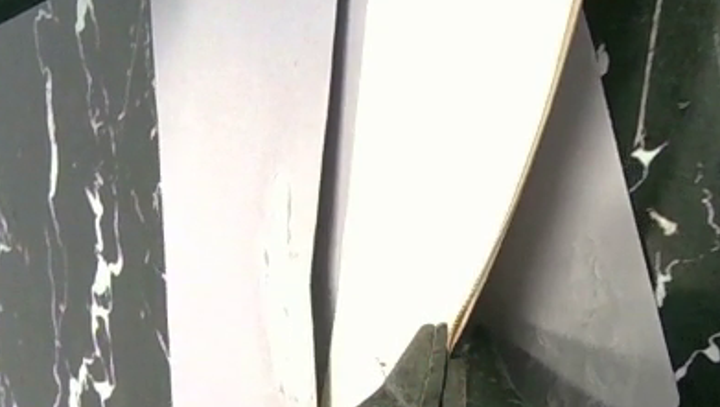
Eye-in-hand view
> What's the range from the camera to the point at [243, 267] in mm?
215 millimetres
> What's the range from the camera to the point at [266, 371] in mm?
212 millimetres
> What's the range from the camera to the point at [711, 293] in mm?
111 millimetres
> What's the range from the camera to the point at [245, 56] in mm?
200 millimetres
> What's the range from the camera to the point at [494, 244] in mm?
138 millimetres
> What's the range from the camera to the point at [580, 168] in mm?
126 millimetres
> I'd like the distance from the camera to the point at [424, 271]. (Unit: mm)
156 millimetres
